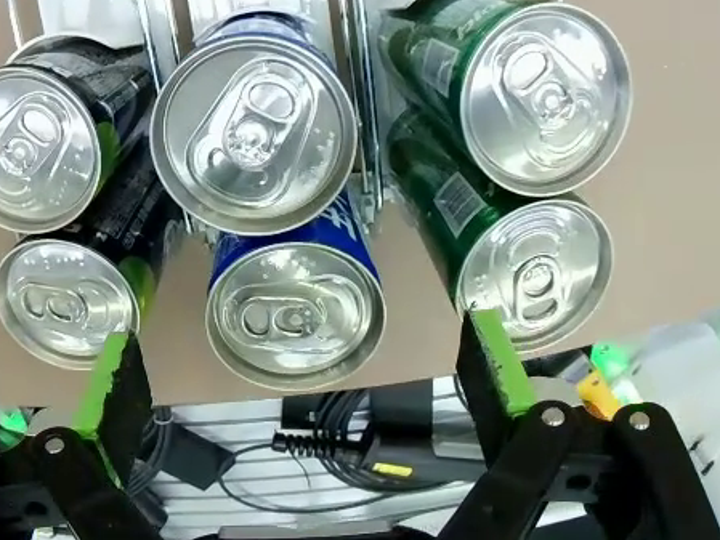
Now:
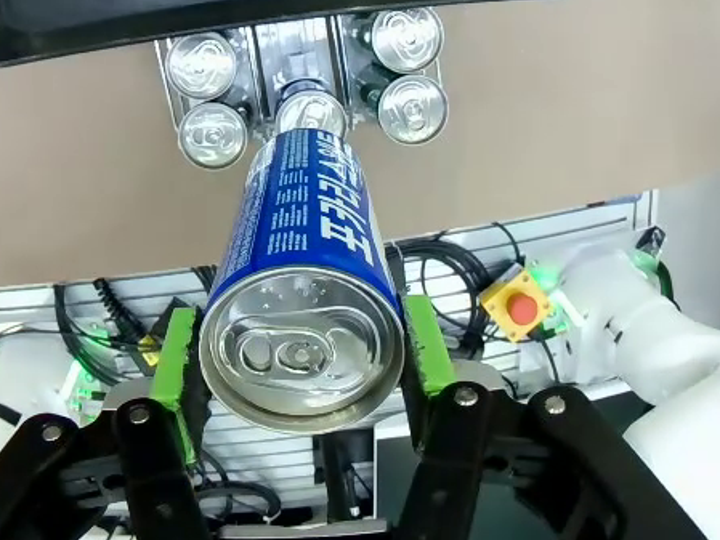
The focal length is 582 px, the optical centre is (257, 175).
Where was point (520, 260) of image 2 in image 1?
[584, 345]
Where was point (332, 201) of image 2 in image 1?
moved
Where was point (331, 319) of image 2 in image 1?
moved
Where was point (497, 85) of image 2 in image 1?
[621, 139]
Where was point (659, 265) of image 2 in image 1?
out of view
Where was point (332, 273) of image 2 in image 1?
moved
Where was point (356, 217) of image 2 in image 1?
moved
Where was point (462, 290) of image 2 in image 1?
hidden
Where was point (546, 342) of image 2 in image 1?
hidden
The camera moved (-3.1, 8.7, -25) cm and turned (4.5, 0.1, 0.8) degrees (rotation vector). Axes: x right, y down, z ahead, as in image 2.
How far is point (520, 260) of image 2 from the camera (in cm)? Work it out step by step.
Match in image 1: (584, 345)
Lens distortion: too large to triangulate
Estimated depth ≈ 73.7 cm
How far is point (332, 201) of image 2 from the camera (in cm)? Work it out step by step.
Match in image 1: it moved, so can't triangulate
Estimated depth ≈ 17.0 cm
